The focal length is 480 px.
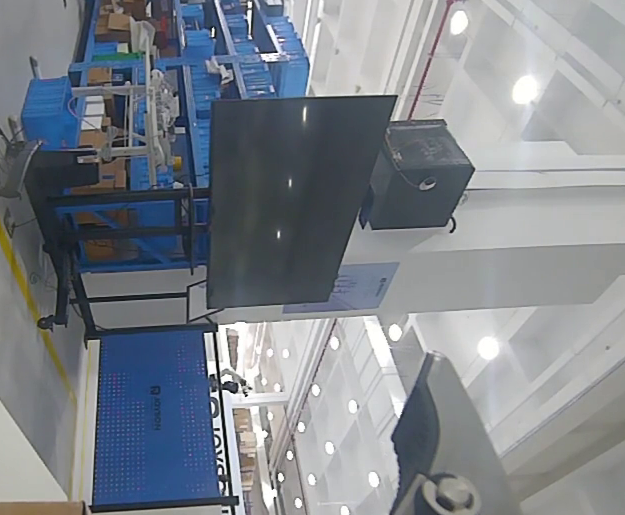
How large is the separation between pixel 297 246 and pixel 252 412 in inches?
143.85

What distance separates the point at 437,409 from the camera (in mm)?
102

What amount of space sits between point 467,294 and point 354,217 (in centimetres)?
183.5

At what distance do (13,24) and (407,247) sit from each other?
9.442 feet

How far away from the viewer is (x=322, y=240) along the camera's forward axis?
281.1 centimetres

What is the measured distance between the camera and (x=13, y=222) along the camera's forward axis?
7.355 feet

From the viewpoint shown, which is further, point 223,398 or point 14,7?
point 223,398

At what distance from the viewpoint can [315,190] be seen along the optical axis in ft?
8.375

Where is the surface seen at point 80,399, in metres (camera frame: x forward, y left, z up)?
(3.228, 1.704, -1.037)

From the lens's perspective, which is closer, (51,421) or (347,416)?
(51,421)

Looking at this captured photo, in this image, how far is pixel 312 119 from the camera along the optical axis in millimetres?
2271

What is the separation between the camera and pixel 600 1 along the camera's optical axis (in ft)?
15.038

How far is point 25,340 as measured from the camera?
223.5cm

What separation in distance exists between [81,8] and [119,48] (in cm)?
76.0

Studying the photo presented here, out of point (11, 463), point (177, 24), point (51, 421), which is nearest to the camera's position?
point (11, 463)

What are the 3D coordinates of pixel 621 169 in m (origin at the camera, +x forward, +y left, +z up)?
(4.399, -2.360, 0.656)

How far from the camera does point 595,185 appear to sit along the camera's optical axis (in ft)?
14.106

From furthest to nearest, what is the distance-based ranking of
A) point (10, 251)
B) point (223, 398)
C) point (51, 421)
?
point (223, 398) → point (51, 421) → point (10, 251)

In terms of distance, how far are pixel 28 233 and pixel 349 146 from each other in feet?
5.769

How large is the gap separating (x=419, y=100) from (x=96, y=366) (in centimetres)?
434.3

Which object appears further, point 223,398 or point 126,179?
point 223,398

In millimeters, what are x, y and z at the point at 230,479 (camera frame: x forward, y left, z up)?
(3129, 532, -1531)

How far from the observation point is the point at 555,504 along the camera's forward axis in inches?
202.33
